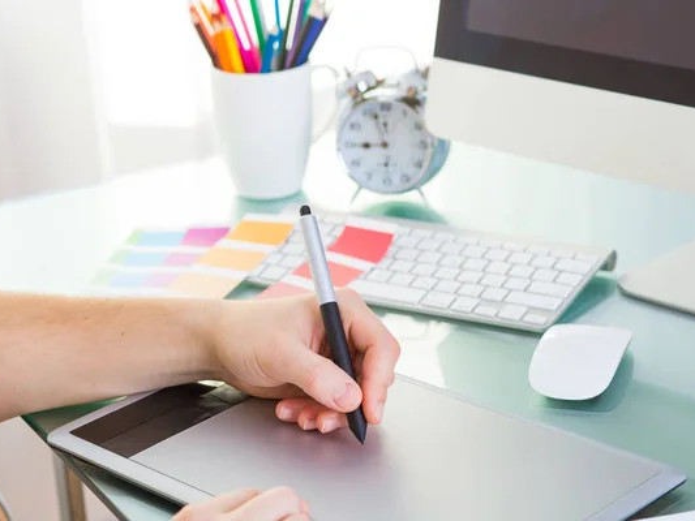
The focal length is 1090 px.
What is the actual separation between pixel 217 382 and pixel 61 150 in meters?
1.54

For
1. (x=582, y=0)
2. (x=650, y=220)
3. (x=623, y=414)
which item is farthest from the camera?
(x=650, y=220)

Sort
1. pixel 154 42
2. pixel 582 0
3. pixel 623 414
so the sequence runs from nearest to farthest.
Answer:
pixel 623 414
pixel 582 0
pixel 154 42

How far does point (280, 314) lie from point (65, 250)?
1.20 feet

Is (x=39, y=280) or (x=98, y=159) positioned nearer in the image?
(x=39, y=280)

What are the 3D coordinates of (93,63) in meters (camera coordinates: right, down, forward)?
(-0.48, -0.38, 2.09)

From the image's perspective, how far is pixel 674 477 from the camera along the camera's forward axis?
63cm

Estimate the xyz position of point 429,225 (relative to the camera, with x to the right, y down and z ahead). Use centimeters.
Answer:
(8, -3, 102)

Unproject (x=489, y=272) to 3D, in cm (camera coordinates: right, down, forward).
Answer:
(12, 1, 92)

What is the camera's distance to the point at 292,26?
112 centimetres

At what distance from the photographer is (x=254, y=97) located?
1.09 m

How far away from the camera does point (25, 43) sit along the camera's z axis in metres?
2.12

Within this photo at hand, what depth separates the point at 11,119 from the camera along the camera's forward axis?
2.21 metres

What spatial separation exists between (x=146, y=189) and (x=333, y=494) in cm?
63

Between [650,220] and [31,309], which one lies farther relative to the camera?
[650,220]

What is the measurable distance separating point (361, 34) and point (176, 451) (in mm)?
1158

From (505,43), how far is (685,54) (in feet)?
0.53

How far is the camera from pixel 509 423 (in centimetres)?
70

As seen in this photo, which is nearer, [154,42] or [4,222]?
[4,222]

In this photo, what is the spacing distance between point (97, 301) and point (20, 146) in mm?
1518

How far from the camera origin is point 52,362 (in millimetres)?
780

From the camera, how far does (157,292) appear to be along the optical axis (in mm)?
932

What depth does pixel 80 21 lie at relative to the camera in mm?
2044
